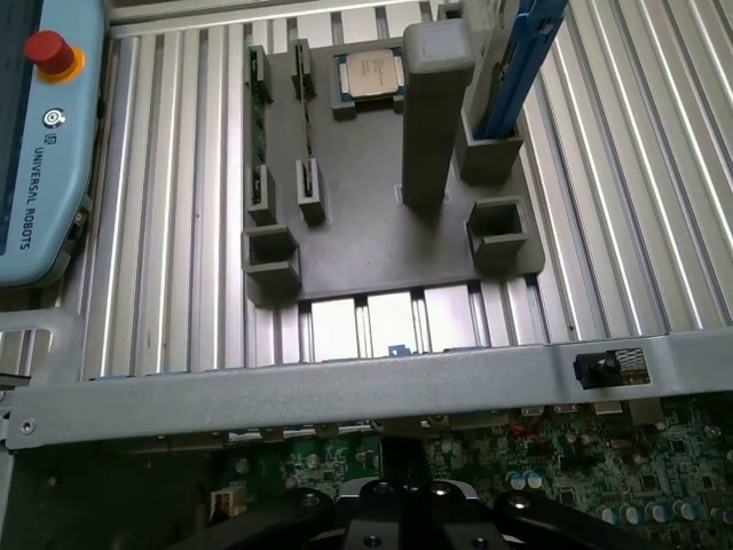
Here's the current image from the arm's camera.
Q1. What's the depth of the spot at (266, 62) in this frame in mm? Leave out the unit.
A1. 361

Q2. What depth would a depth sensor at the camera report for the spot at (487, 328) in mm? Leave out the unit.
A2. 304

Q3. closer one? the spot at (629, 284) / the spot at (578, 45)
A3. spot at (629, 284)

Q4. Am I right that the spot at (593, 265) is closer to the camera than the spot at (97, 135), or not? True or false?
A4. True.

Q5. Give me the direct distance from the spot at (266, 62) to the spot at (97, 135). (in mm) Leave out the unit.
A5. 153

